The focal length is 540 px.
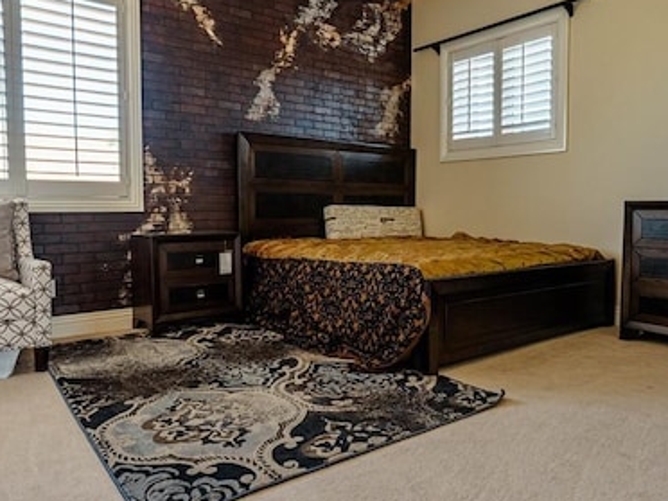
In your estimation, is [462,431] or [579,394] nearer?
[462,431]

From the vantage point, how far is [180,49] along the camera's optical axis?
4228 millimetres

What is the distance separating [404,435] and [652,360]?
1898mm

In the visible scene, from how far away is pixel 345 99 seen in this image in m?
5.19

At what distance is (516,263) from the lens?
10.7 ft

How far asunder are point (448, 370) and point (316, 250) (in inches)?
47.5

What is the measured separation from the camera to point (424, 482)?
175 cm

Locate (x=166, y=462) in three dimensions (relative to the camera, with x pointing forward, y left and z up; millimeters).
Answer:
(1886, 567, -717)

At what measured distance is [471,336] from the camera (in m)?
3.05

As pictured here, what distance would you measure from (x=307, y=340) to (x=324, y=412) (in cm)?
115

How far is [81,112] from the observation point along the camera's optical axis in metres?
3.82

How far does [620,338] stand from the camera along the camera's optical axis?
3.60m

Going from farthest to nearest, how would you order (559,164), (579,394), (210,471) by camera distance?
(559,164)
(579,394)
(210,471)

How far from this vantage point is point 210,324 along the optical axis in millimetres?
4072

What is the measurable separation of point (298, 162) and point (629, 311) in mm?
2841

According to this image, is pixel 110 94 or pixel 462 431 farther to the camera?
pixel 110 94

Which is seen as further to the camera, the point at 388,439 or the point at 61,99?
the point at 61,99

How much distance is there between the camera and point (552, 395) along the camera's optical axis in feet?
8.24

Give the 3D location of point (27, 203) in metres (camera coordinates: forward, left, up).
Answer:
(3.54, 1.96, 0.31)

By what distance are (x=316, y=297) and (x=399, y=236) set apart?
1933mm

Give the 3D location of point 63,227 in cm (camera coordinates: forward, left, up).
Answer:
(379, 185, 17)

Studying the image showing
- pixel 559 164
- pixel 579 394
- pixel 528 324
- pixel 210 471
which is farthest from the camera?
pixel 559 164

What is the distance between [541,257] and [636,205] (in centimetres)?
73
